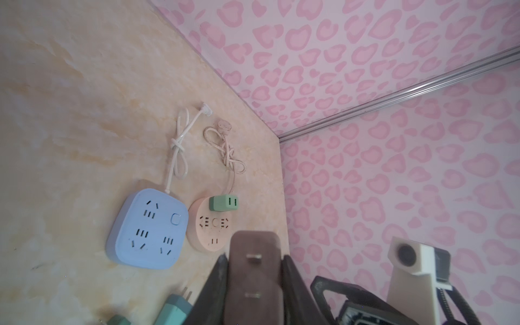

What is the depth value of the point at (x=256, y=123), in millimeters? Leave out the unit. 712
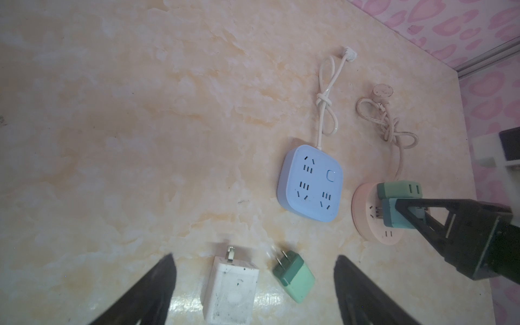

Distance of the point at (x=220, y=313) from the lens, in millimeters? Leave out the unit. 199
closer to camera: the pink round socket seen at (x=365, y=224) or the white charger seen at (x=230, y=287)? white charger
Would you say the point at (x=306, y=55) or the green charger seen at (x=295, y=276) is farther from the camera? point at (x=306, y=55)
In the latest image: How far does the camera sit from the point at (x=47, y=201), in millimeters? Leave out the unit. 186
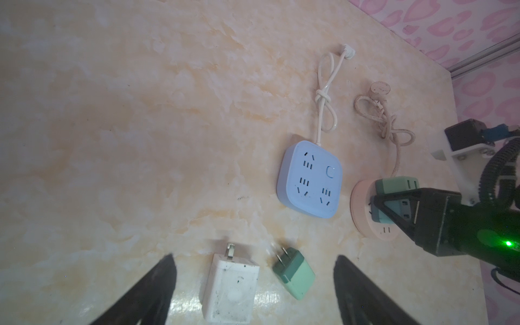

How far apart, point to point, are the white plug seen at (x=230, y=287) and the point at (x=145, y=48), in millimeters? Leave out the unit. 297
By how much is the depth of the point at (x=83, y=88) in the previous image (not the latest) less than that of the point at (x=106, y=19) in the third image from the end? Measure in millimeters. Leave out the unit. 93
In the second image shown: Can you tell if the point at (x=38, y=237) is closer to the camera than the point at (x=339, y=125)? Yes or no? Yes.
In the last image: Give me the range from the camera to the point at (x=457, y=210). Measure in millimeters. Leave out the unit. 202
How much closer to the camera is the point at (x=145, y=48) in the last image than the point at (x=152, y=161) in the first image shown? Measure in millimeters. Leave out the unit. 78
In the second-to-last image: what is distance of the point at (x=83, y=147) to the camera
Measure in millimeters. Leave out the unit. 204
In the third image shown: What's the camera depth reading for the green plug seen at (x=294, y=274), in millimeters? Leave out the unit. 238
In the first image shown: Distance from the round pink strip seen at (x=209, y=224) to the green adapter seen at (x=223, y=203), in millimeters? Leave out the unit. 51
